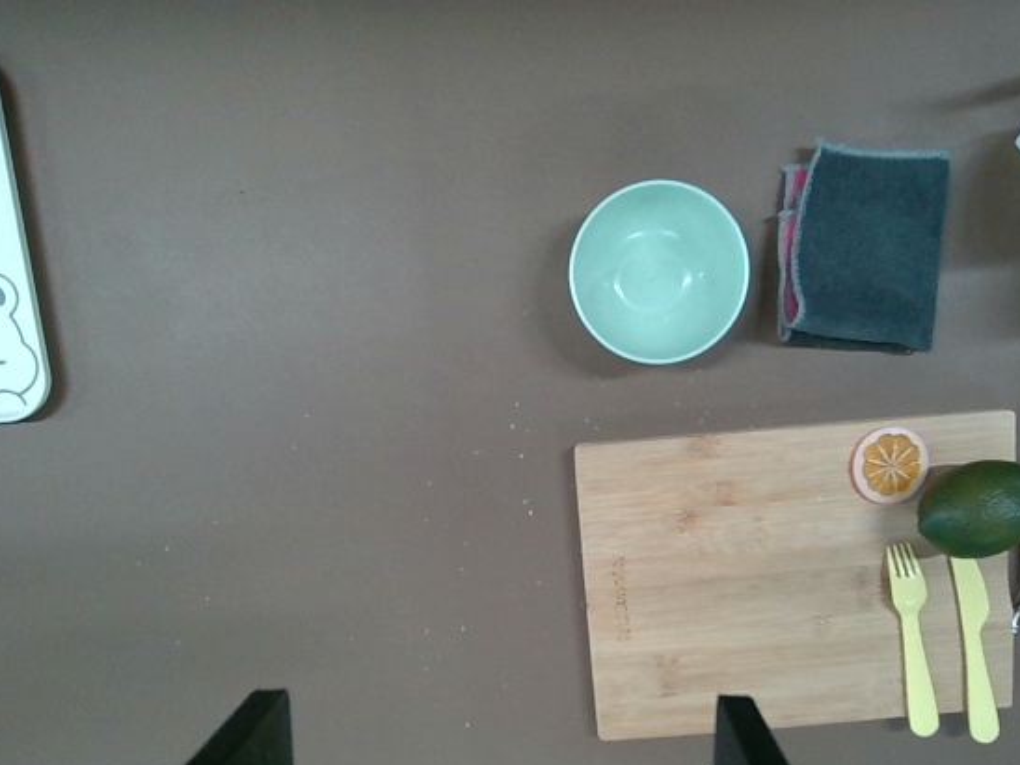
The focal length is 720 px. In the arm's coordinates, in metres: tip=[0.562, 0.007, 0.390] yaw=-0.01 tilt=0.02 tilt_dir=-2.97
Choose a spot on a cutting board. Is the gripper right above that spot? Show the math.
Cutting board: pixel (732, 548)
Where the gripper would land: (550, 467)
Offset right in the image ≈ 0.137 m
Offset up in the image ≈ -0.062 m
Image right, in the arm's axes = (cos(yaw), sin(yaw)) = (cos(-0.01), sin(-0.01)) = (1.000, -0.010)
Image up, in the arm's axes = (-sin(yaw), cos(yaw)) = (0.010, 1.000)
Move = offset right * image right + offset up * image up = 0.137 * (1.000, -0.010) + (-0.062) * (0.010, 1.000) = (0.136, -0.063) m
New position = tip + move = (0.562, 0.007) + (0.136, -0.063) = (0.698, -0.056) m
Length of the move = sqrt(0.136^2 + (-0.063)^2) = 0.150 m
Lined up (within 0.02 m)? 0.150 >= 0.02, so no
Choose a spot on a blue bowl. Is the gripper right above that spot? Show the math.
Blue bowl: pixel (657, 259)
Where the gripper would land: (550, 467)
Offset right in the image ≈ 0.080 m
Offset up in the image ≈ 0.150 m
Image right, in the arm's axes = (cos(yaw), sin(yaw)) = (cos(-0.01), sin(-0.01)) = (1.000, -0.010)
Image up, in the arm's axes = (-sin(yaw), cos(yaw)) = (0.010, 1.000)
Move = offset right * image right + offset up * image up = 0.080 * (1.000, -0.010) + 0.150 * (0.010, 1.000) = (0.082, 0.149) m
New position = tip + move = (0.562, 0.007) + (0.082, 0.149) = (0.644, 0.156) m
Length of the move = sqrt(0.082^2 + 0.149^2) = 0.170 m
Lined up (within 0.02 m)? 0.170 >= 0.02, so no
